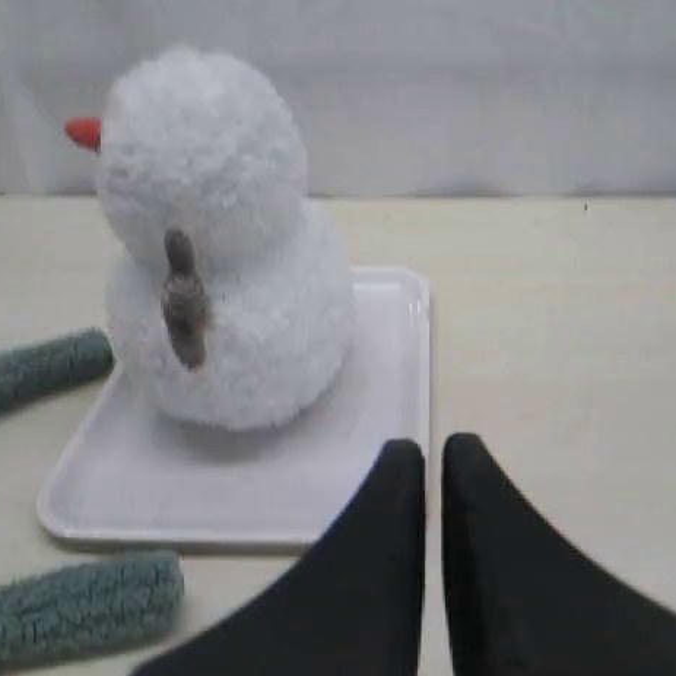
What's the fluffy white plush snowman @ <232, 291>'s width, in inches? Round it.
4 in.
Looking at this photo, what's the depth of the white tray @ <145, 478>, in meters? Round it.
0.38 m.
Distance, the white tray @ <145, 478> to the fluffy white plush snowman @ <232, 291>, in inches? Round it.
5 in.
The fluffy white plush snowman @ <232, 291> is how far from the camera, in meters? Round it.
0.34 m.
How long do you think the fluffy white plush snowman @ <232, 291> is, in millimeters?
190 mm.
